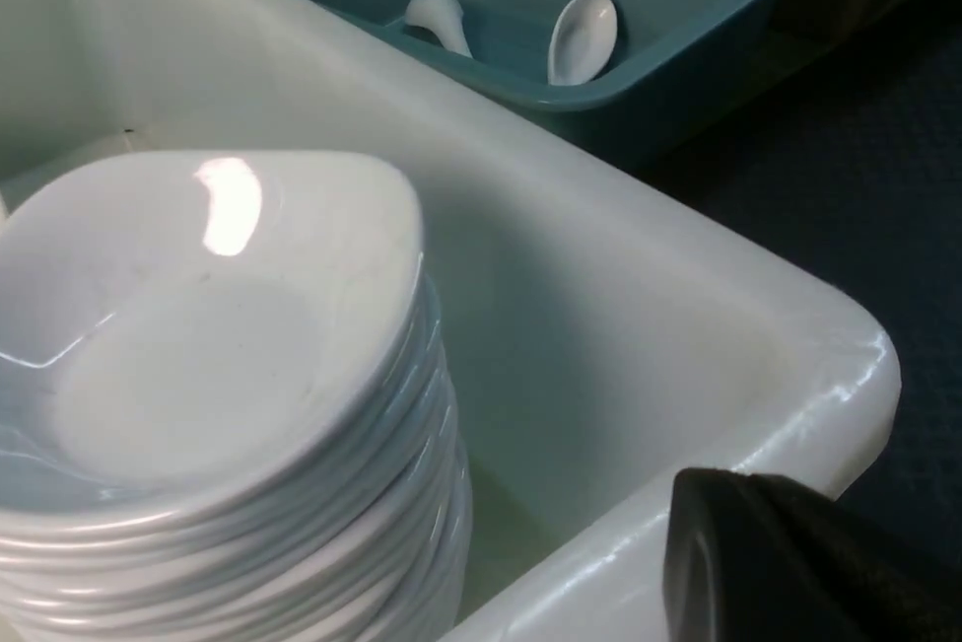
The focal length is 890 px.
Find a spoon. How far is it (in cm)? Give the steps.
Pixel: (585, 29)
Opposite edges: (552, 32), (613, 47)
Size in the image = √((613 - 552)² + (47 - 32)²) = 63 px
Physical size ≈ 4.0 cm
Depth = focal length · physical size / size in the image = 890 · 4.0 / 63 = 56.5 cm
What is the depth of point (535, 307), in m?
0.268
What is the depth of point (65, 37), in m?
0.520
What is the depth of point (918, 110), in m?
0.486
